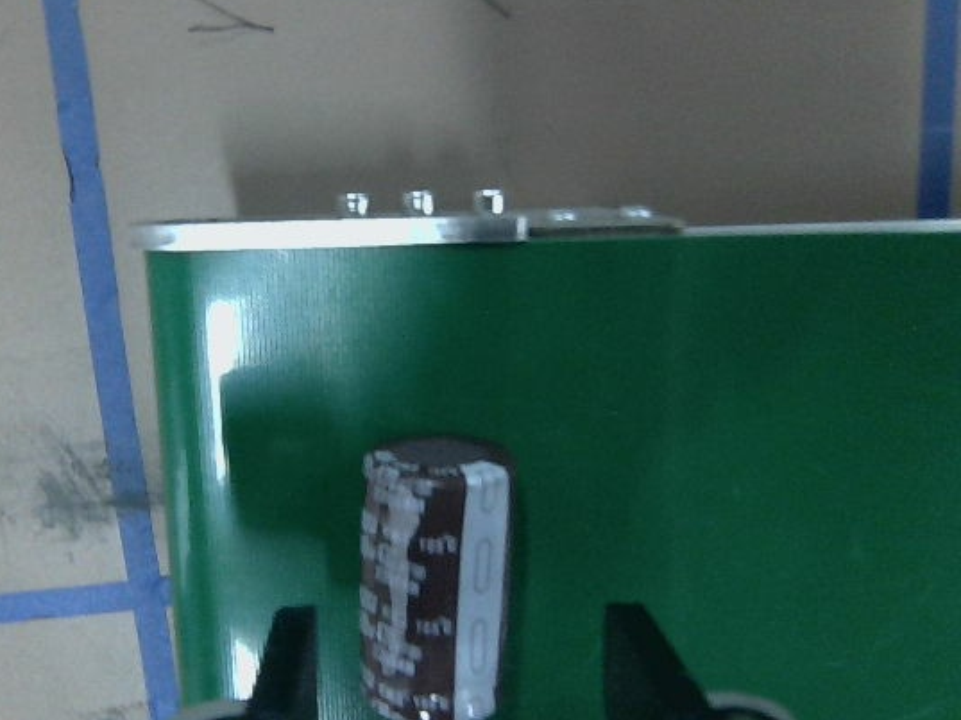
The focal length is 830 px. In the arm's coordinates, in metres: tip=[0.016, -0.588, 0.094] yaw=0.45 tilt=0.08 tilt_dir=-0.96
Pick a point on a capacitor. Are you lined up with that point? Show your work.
Capacitor: at (437, 500)
Where the gripper would land: (450, 607)
Offset right in the picture: about -0.003 m
Offset up in the picture: about 0.025 m
Picture right, in the arm's axes = (cos(yaw), sin(yaw)) = (cos(0.45), sin(0.45)) = (0.900, 0.435)
Picture up, in the arm's axes = (-sin(yaw), cos(yaw)) = (-0.435, 0.900)
Move = offset right * picture right + offset up * picture up = -0.003 * (0.900, 0.435) + 0.025 * (-0.435, 0.900) = (-0.014, 0.021) m
Goal = tip + move = (0.016, -0.588) + (-0.014, 0.021) = (0.002, -0.567) m
Distance to move = sqrt((-0.014)^2 + 0.021^2) = 0.025 m
Lined up (within 0.02 m)? 0.025 >= 0.02, so no
